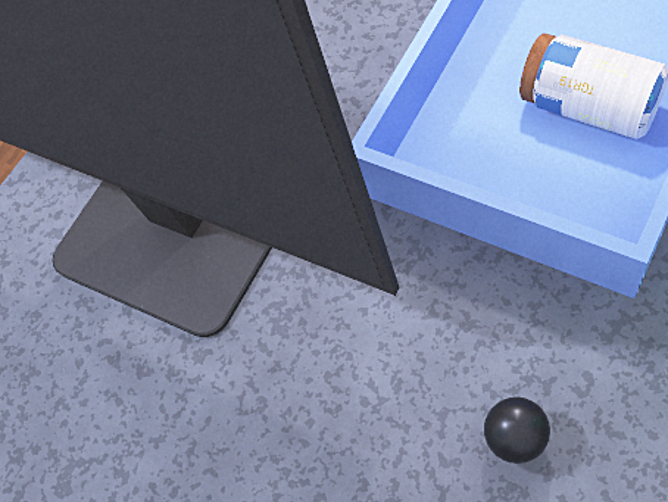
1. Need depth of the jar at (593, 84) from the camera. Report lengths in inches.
28.8 inches
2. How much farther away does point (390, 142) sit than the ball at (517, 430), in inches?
7.6 inches
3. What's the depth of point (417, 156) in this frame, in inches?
32.2 inches
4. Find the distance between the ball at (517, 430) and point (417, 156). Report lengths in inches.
12.9 inches
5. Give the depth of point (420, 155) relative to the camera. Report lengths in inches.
32.2 inches
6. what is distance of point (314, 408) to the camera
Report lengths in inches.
28.2 inches
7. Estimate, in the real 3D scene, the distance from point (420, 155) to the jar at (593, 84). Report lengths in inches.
7.5 inches
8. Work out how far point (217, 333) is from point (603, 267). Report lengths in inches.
14.9 inches
